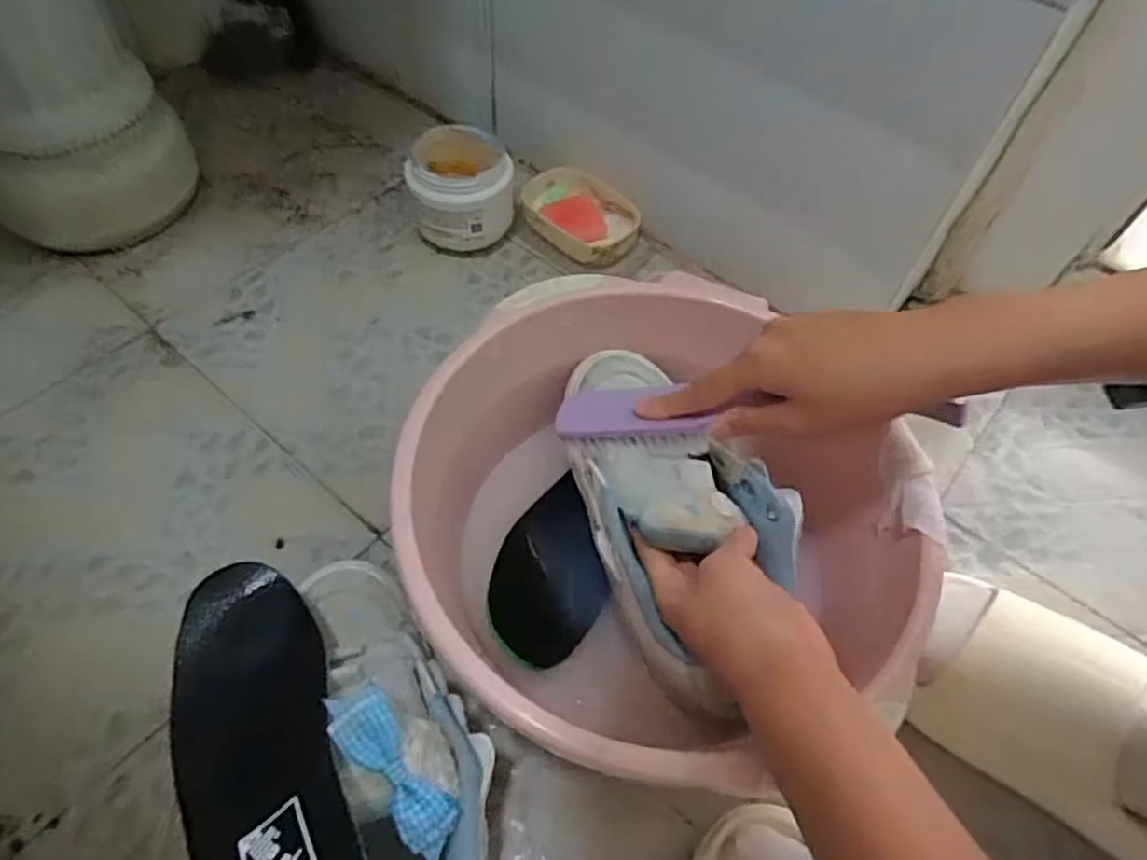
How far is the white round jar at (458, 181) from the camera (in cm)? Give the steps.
Opposite edges: (458, 124), (459, 253)
Physical size ~ 12.2 cm
Size in pixels = sqrt((459 - 458)**2 + (253 - 124)**2) = 129 px
Focal length ~ 690 px
Depth = focal length * physical size / size in pixels = 690 * 12.2 / 129 = 65.3 cm
